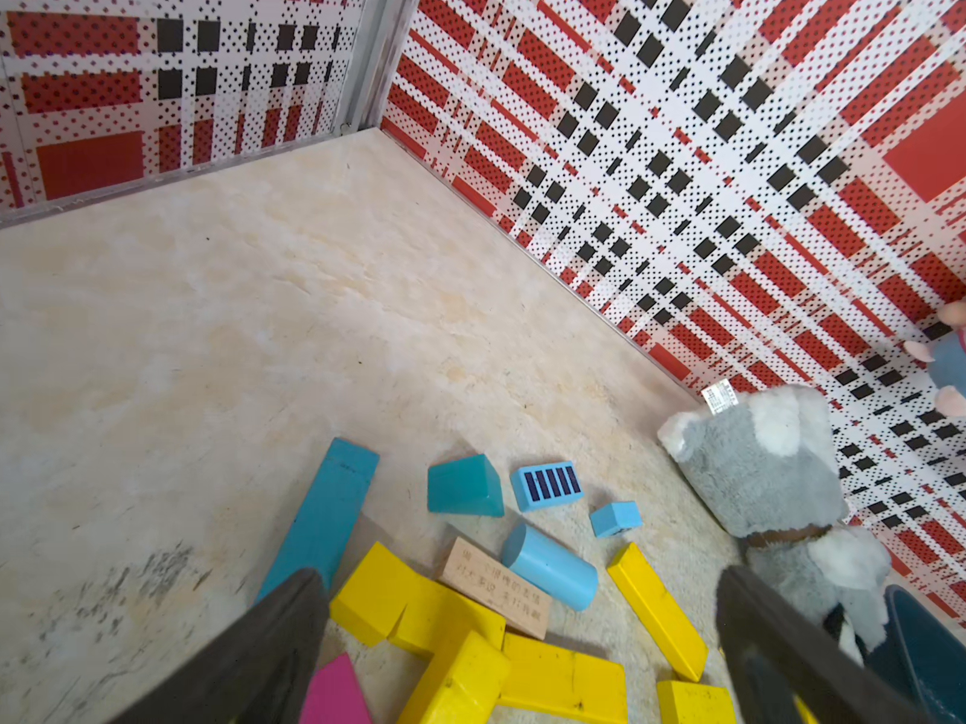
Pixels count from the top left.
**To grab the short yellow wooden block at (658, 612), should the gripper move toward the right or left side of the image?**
Right.

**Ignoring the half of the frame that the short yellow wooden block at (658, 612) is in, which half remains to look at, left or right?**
Left.

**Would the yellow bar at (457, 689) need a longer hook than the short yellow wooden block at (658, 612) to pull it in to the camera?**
No.

